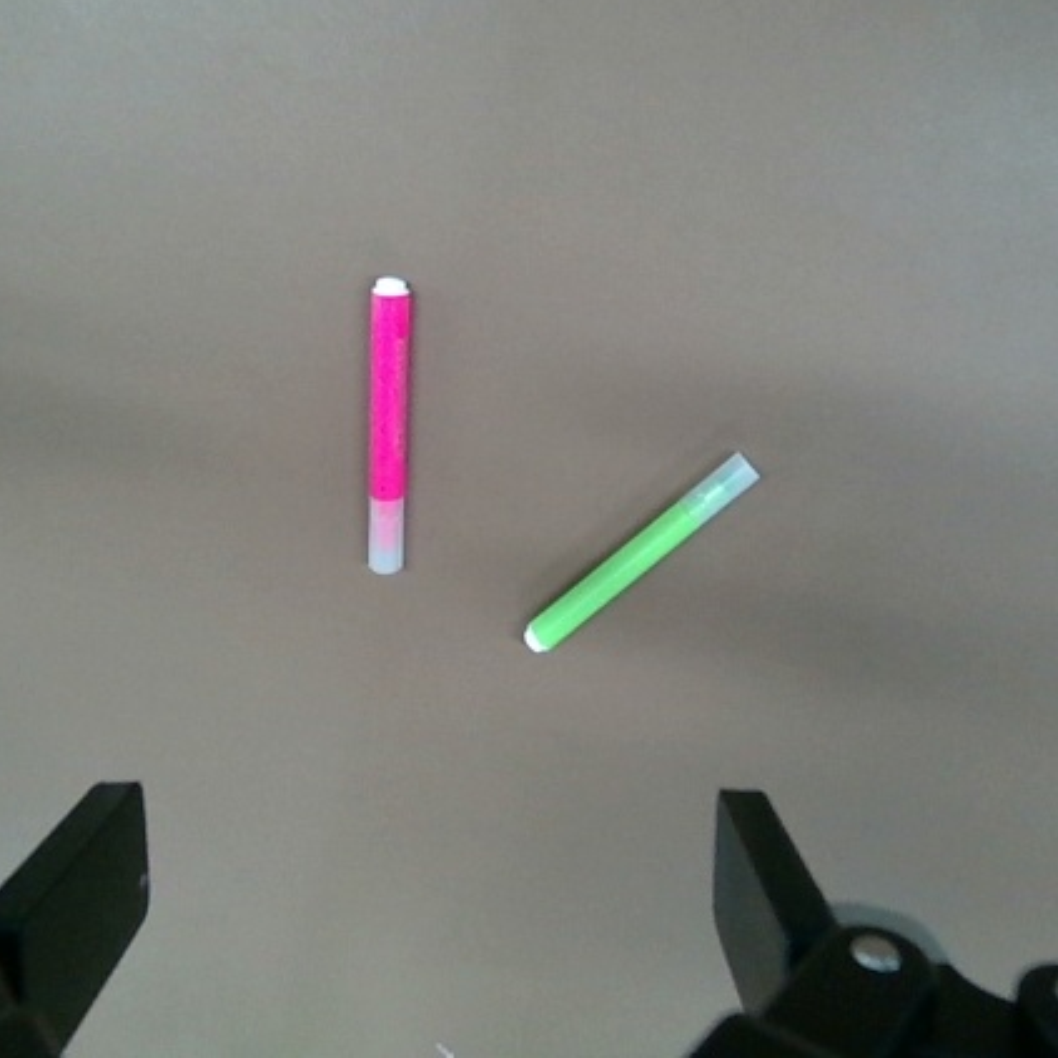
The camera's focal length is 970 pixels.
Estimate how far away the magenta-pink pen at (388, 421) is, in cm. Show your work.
Physical span: about 13.4 cm
Opposite edges: (384, 573), (392, 277)
Span in pixels = sqrt((392 - 384)^2 + (573 - 277)^2) = 296 px
Depth = focal length * physical span / span in pixels = 970 * 13.4 / 296 = 43.9 cm
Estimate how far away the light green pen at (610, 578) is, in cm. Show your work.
Physical span: about 13.3 cm
Opposite edges: (528, 646), (749, 464)
Span in pixels = sqrt((749 - 528)^2 + (646 - 464)^2) = 286 px
Depth = focal length * physical span / span in pixels = 970 * 13.3 / 286 = 45.1 cm
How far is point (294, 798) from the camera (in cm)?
49.7
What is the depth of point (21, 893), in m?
0.117
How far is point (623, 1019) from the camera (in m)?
0.542
